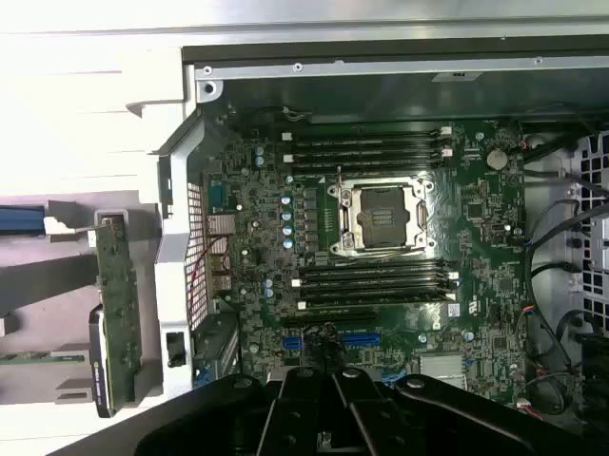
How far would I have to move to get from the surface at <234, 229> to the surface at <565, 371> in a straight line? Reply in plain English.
337 mm or so.
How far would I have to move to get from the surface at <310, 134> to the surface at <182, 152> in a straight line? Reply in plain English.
159 mm or so.
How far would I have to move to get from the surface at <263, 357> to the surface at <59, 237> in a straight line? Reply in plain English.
219 mm or so.
